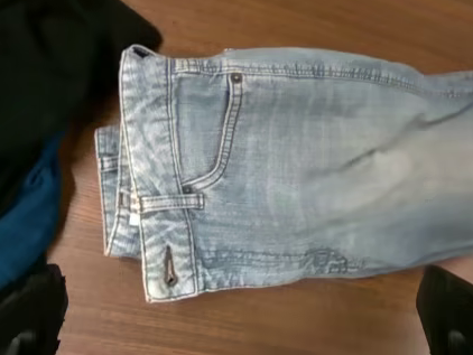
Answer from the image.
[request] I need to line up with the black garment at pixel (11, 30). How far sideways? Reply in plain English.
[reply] Taken left-right from the claw, the black garment at pixel (11, 30) is located 175 millimeters to the left.
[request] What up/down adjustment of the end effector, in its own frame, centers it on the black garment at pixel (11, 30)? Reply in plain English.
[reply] The gripper's vertical error to the black garment at pixel (11, 30), expressed in its own frame, is 37 millimeters up.
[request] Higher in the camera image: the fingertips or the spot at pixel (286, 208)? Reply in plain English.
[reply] In the camera image, the spot at pixel (286, 208) appears higher than the fingertips.
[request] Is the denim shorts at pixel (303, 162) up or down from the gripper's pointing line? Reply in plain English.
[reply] In the gripper's own frame, pointing straight at the denim shorts at pixel (303, 162) requires the gripper to move down.
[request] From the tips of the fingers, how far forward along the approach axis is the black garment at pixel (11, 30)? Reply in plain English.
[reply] Moving straight along its axis, the tool tip reaches the level of the black garment at pixel (11, 30) after 212 millimeters.
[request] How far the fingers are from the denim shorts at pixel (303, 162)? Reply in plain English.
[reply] The distance from the fingertips to the denim shorts is 242 millimeters.
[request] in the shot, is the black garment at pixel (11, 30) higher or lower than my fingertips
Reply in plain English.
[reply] The black garment at pixel (11, 30) is higher in the shot.
